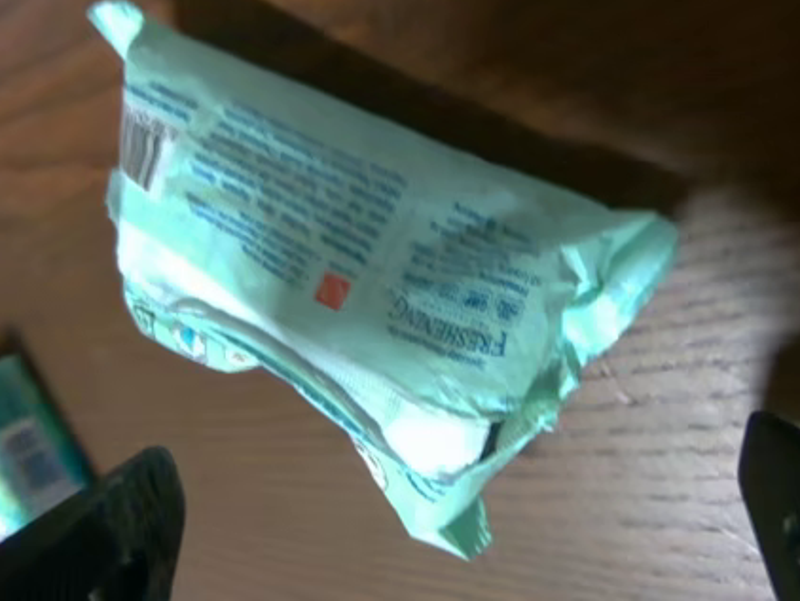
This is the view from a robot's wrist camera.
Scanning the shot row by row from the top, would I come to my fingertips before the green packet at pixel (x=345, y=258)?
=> no
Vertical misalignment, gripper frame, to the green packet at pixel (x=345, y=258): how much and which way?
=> up 2.7 centimetres
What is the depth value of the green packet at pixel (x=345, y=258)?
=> ~10.6 centimetres
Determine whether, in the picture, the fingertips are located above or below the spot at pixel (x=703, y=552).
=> above
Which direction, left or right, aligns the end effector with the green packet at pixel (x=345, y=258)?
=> left
